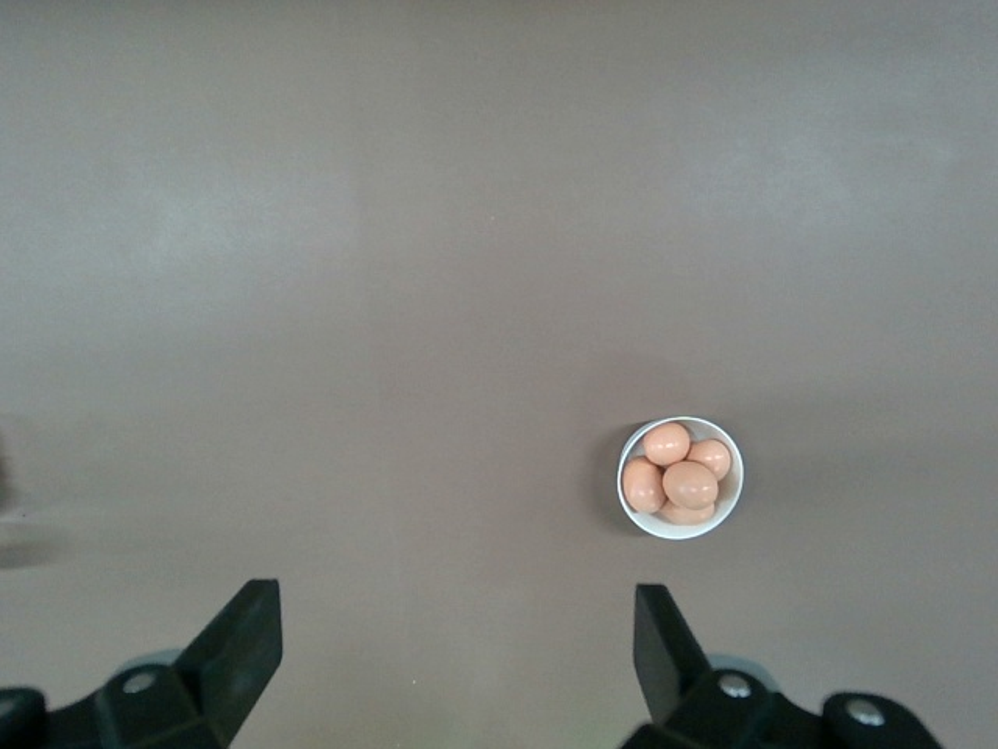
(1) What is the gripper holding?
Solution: Nothing
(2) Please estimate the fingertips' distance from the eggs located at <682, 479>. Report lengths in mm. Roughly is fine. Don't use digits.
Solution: four hundred twenty-two millimetres
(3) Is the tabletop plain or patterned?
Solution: Plain
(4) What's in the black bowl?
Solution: The bowl is white, not black, and it holds brown eggs.
